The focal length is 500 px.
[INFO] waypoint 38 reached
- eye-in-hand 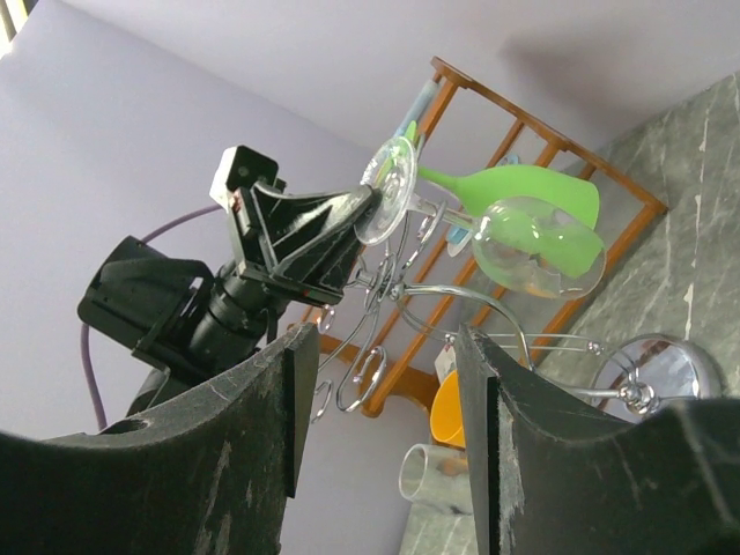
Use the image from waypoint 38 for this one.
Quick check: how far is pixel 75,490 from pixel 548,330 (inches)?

27 inches.

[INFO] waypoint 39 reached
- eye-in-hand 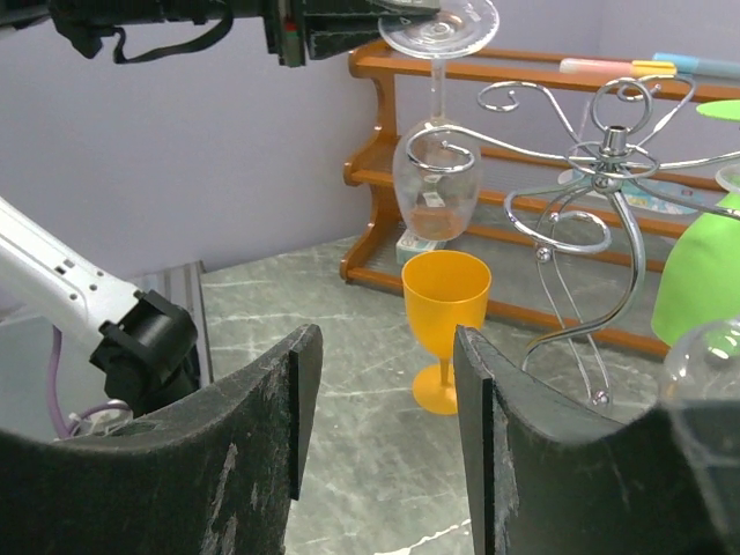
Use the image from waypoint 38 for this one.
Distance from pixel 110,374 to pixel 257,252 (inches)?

22 inches.

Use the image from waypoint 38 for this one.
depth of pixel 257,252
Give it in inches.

14 inches.

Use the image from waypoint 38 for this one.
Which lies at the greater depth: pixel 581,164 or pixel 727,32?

Pixel 581,164.

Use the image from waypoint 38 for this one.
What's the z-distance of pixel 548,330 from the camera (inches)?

26 inches.

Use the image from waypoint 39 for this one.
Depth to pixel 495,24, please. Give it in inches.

11 inches.

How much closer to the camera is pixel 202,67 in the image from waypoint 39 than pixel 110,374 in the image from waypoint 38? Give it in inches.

5 inches.

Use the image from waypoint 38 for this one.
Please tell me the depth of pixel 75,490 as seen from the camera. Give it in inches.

2 inches.

